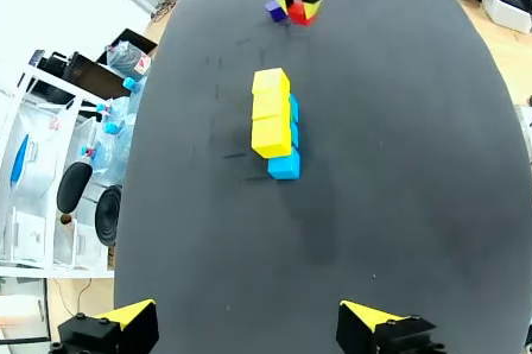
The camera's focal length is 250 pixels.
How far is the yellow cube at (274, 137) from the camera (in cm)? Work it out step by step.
Real size ≈ 3.6 cm
Endpoints: (252, 137), (290, 137)
Size in pixels = 290 - 252 = 38 px
Distance = focal length · real size / size in pixels = 250 · 3.6 / 38 = 23.7 cm
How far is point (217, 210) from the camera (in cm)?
34.5
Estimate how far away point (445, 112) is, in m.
0.216
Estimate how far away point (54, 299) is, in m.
2.109
